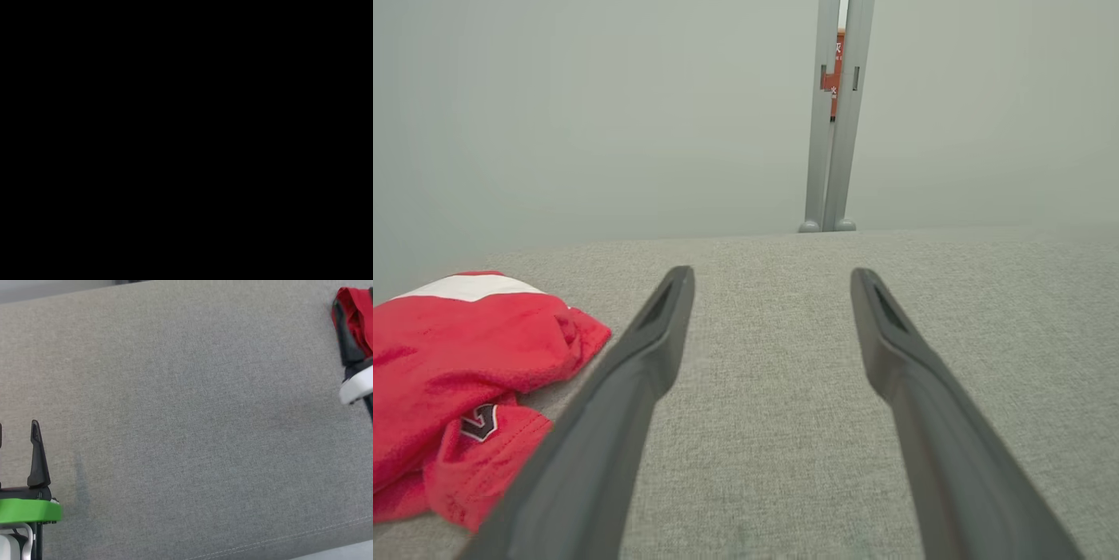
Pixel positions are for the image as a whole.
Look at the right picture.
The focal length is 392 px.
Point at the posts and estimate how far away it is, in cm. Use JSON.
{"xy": [836, 143], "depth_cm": 66.1}
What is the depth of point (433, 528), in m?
0.159
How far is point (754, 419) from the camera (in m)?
0.206
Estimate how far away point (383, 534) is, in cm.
15.7
